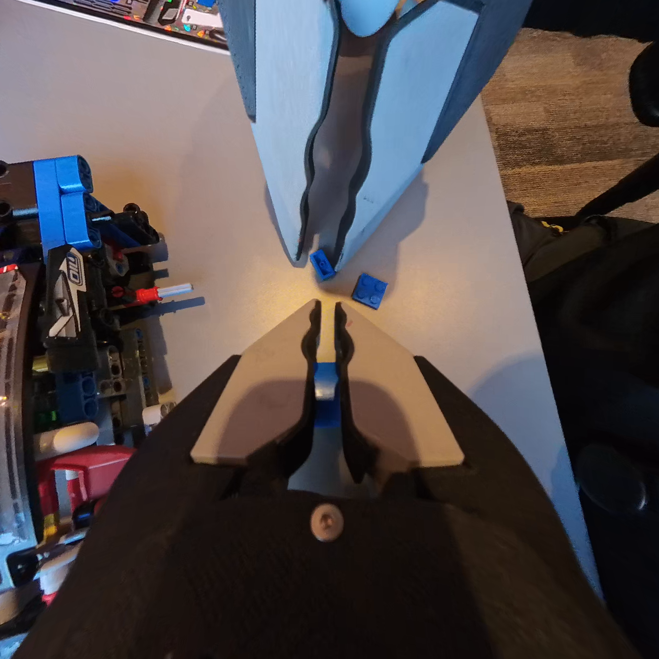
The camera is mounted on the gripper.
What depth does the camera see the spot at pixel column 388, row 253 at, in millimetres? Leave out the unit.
164

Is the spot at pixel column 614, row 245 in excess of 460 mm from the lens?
no

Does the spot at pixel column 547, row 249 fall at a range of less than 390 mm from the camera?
yes

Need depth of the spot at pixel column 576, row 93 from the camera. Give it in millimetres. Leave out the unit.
1025

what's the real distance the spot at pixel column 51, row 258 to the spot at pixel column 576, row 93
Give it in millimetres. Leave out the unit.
1616

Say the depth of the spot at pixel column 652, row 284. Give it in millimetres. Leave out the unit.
155

